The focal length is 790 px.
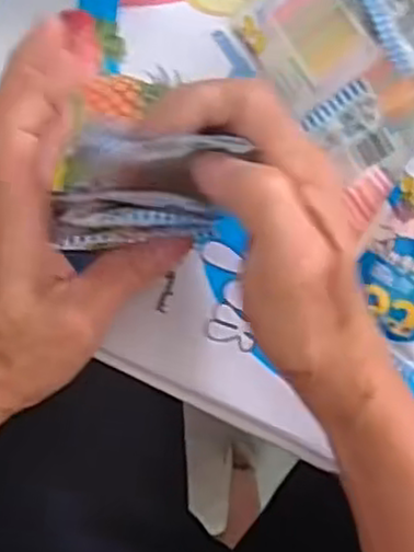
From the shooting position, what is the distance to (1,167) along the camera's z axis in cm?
32.0

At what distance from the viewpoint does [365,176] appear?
0.401 meters

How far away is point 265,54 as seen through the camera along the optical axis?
40.5cm

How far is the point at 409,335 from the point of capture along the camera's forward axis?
1.334 feet

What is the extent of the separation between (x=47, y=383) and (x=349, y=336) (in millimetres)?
129

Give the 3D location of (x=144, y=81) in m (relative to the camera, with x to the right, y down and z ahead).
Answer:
(-0.033, -0.101, 0.410)

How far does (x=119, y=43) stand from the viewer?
16.17 inches

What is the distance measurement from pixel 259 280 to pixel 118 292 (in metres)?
0.067

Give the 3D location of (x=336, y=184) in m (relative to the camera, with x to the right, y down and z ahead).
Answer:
(0.051, -0.036, 0.312)

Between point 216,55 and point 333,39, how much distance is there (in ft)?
0.202

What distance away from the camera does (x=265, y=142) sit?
0.308 meters

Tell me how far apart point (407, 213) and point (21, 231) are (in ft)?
0.624

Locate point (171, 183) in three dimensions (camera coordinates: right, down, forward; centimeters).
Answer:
(-1.6, -4.1, 34.6)

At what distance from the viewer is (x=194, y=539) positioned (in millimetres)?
535

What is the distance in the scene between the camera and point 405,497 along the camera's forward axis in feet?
1.047

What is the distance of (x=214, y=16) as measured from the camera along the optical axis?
413 mm
